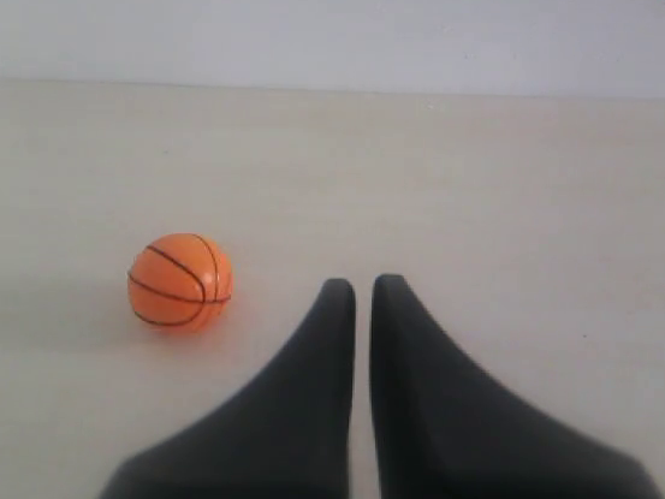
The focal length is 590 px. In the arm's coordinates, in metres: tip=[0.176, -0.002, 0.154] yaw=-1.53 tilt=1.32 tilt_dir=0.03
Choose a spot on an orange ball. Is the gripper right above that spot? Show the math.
Orange ball: at (182, 280)
Spot straight below the gripper: below the picture
Gap right in the picture: about -0.103 m
Gap up in the picture: about 0.176 m
Picture right, in the arm's axes = (cos(yaw), sin(yaw)) = (cos(-1.53), sin(-1.53)) = (0.041, -0.999)
Picture up, in the arm's axes = (-sin(yaw), cos(yaw)) = (0.999, 0.041)
Move = gap right * picture right + gap up * picture up = -0.103 * (0.041, -0.999) + 0.176 * (0.999, 0.041) = (0.172, 0.110) m
Goal = tip + move = (0.176, -0.002) + (0.172, 0.110) = (0.348, 0.108) m
Length of the move = sqrt(0.172^2 + 0.110^2) = 0.204 m
Lined up (within 0.02 m)? 0.204 >= 0.02, so no
